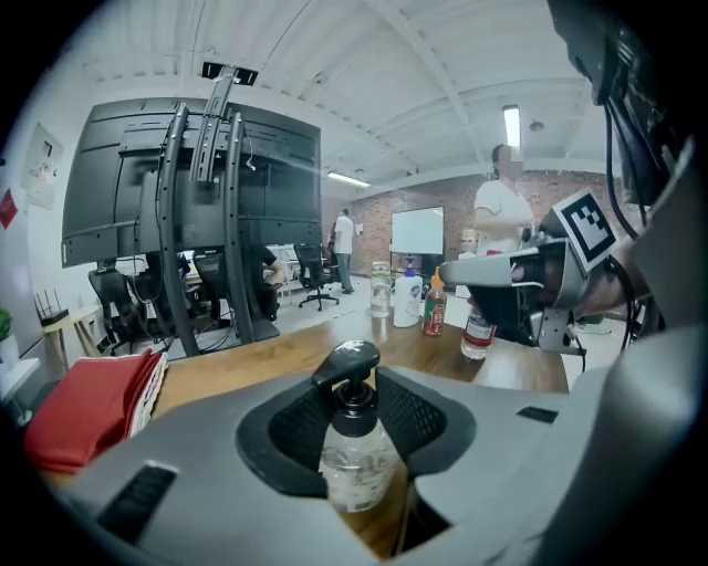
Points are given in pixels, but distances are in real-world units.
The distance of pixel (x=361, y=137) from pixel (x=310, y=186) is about 251 centimeters.
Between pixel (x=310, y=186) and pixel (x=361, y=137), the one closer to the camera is pixel (x=310, y=186).
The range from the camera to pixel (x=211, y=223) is 49 centimeters.
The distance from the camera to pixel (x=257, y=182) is 60 centimeters.
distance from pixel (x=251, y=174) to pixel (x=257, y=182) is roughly 5 centimeters
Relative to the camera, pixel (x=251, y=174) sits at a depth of 58 centimeters.
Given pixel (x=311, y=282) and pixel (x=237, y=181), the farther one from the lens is pixel (x=311, y=282).
